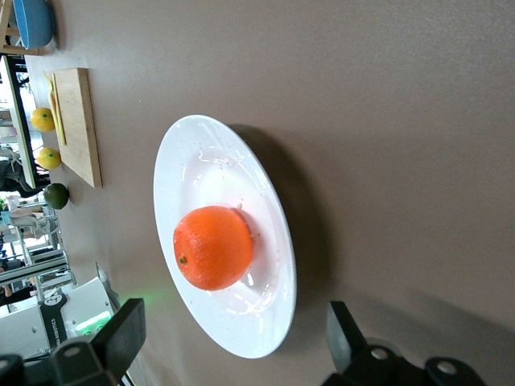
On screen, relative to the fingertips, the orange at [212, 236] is higher.
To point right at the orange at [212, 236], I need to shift 2.7 centimetres to the left and 1.5 centimetres up.
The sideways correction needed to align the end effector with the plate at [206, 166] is 4.0 centimetres to the left.
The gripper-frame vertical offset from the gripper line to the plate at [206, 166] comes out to 7.0 centimetres up.
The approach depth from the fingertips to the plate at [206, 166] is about 15.5 centimetres.
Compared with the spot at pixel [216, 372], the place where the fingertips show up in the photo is higher.
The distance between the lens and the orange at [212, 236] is 25.2 centimetres.
